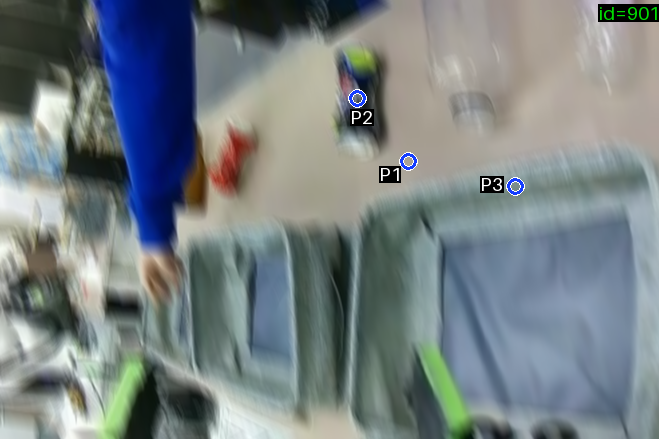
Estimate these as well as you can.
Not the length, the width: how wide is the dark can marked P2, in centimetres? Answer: 5.0
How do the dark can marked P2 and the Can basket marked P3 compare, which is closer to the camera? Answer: Can basket
